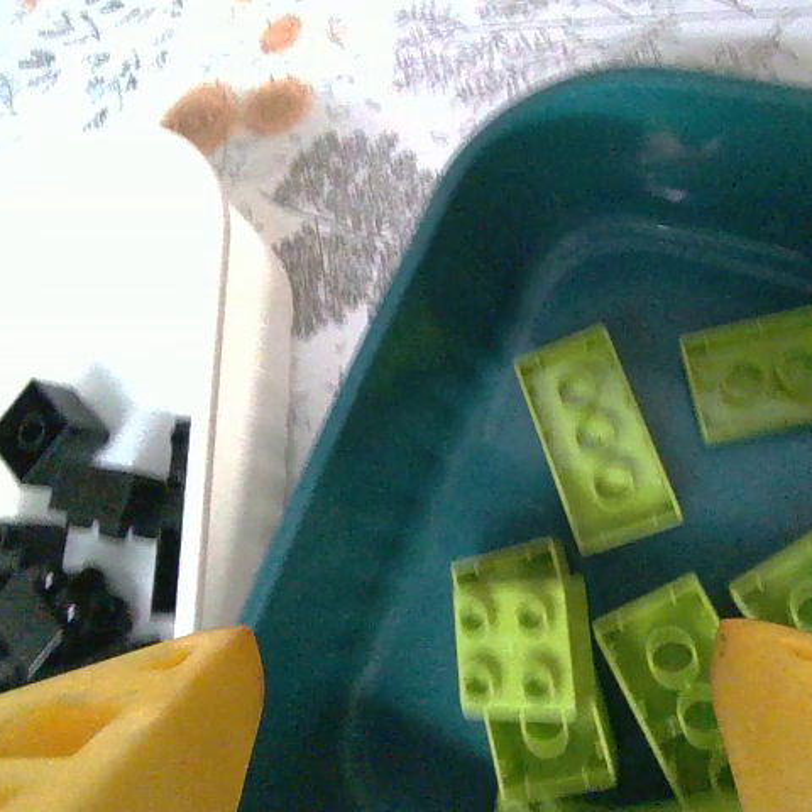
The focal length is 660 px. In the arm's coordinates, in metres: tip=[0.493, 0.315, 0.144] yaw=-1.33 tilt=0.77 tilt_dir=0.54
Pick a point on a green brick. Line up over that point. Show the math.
Green brick: pixel (655, 641)
Going straight down, the gripper lands at: (569, 632)
Error right in the image ≈ 0.020 m
Error up in the image ≈ -0.003 m
Image right, in the arm's axes = (cos(yaw), sin(yaw)) = (cos(-1.33), sin(-1.33)) = (0.238, -0.971)
Image up, in the arm's axes = (-sin(yaw), cos(yaw)) = (0.971, 0.238)
Move = error right × image right + error up × image up = 0.020 × (0.238, -0.971) + (-0.003) × (0.971, 0.238) = (0.002, -0.020) m
New position = tip + move = (0.493, 0.315) + (0.002, -0.020) = (0.495, 0.295) m
Length of the move = √(0.002² + (-0.020)²) = 0.02010 m
Lined up before moving (within 0.02 m)? 0.02010 ≥ 0.02, so no
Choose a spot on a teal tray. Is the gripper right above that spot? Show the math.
Teal tray: pixel (652, 203)
Going straight down, the gripper lands at: (569, 632)
Error right in the image ≈ 0.030 m
Error up in the image ≈ 0.130 m
Image right, in the arm's axes = (cos(yaw), sin(yaw)) = (cos(-1.33), sin(-1.33)) = (0.238, -0.971)
Image up, in the arm's axes = (-sin(yaw), cos(yaw)) = (0.971, 0.238)
Move = error right × image right + error up × image up = 0.030 × (0.238, -0.971) + 0.130 × (0.971, 0.238) = (0.133, 0.002) m
New position = tip + move = (0.493, 0.315) + (0.133, 0.002) = (0.626, 0.317) m
Length of the move = √(0.133² + 0.002²) = 0.133 m
Lined up (within 0.02 m)? 0.133 ≥ 0.02, so no
